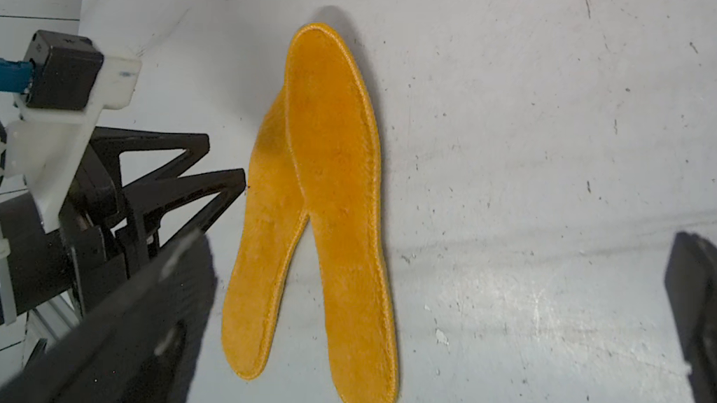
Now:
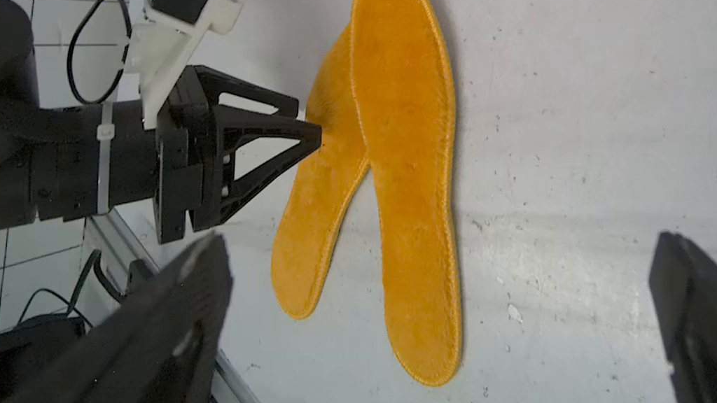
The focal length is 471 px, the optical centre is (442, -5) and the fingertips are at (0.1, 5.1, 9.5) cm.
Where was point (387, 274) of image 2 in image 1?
[329, 319]
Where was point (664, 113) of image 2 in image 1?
[545, 139]
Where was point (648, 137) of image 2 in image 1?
[535, 161]
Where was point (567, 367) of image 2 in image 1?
[487, 379]
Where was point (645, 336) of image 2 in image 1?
[545, 338]
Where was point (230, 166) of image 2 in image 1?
[154, 242]
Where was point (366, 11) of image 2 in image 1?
[298, 70]
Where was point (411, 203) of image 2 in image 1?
[346, 246]
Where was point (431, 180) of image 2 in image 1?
[362, 222]
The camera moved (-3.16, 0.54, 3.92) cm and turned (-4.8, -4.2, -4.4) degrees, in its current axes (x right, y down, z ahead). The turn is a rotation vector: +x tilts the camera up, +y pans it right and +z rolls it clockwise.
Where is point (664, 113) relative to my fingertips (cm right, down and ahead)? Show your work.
In image 1: (545, 139)
Lens distortion: small
With the camera's turn undone = (545, 139) rotated by (4.8, 4.2, 4.4) degrees = (569, 108)
Parallax in x = 569 - 664 = -95 px
Pixels from centre = 569 - 442 = 127 px
Depth = (focal length * move right - pixels from centre * move ahead) / parallax = (471 * (-3.16) - 127 * 3.92) / (-95) = (-1488.36 - 497.84) / (-95) = -1986.2 / (-95) = 20.9 cm
Right of the camera ≈ 9.9 cm
Down from the camera ≈ 4.9 cm
Offset = (right, down, depth) - fingertips = (9.9, 4.9, 20.9) - (0.1, 5.1, 9.5) = (9.8, -0.2, 11.4) cm
If I closed now, would that point be between the fingertips? no
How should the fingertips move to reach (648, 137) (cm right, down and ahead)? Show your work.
In image 1: (535, 161)
Lens distortion: small
With the camera's turn undone = (535, 161) rotated by (4.8, 4.2, 4.4) degrees = (557, 128)
Parallax in x = 557 - 648 = -91 px
Pixels from centre = 557 - 442 = 115 px
Depth = (focal length * move right - pixels from centre * move ahead) / parallax = (471 * (-3.16) - 115 * 3.92) / (-91) = (-1488.36 - 450.8) / (-91) = -1939.16 / (-91) = 21.3 cm
Right of the camera ≈ 9.3 cm
Down from the camera ≈ 6.0 cm
Offset = (right, down, depth) - fingertips = (9.3, 6.0, 21.3) - (0.1, 5.1, 9.5) = (9.2, 0.9, 11.8) cm
If I closed now, would that point be between the fingertips? no
